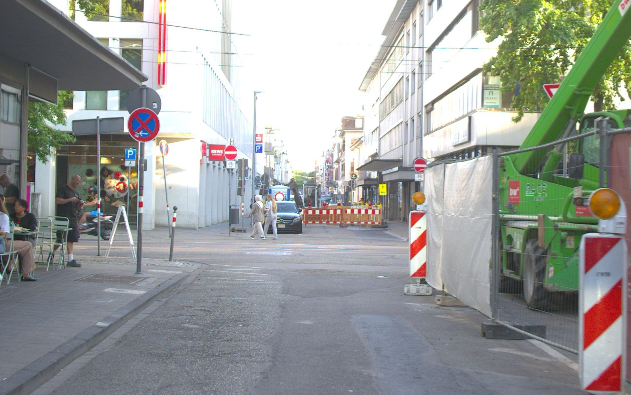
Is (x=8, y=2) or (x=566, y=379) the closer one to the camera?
(x=566, y=379)

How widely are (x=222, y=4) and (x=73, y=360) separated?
45.7 m

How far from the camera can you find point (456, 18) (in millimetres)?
53690

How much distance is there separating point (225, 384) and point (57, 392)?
1334 mm

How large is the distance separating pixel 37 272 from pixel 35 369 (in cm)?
750

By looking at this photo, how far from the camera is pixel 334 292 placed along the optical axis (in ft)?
57.4

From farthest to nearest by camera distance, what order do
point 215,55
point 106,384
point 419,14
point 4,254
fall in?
point 419,14 → point 215,55 → point 4,254 → point 106,384

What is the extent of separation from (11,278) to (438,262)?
20.9 feet

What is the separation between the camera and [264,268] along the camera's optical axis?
77.3 ft

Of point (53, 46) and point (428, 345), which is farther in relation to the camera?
point (53, 46)

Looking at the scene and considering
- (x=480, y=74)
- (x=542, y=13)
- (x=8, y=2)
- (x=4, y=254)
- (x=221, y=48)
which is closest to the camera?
(x=8, y=2)

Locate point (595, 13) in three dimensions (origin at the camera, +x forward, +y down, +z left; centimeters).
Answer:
(4466, -706, -1121)

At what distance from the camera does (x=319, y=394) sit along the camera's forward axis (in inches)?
336

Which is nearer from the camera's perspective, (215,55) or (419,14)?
(215,55)

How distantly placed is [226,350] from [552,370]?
315cm

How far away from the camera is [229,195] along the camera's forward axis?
62942 mm

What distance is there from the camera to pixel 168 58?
43.4 metres

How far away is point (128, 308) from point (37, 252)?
9.70ft

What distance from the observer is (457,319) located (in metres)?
14.0

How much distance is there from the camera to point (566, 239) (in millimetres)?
14647

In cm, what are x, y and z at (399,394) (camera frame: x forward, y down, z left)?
(863, 153, -66)

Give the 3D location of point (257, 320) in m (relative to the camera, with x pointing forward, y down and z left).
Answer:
(13.56, 1.52, 0.67)

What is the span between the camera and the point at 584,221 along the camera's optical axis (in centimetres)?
1563
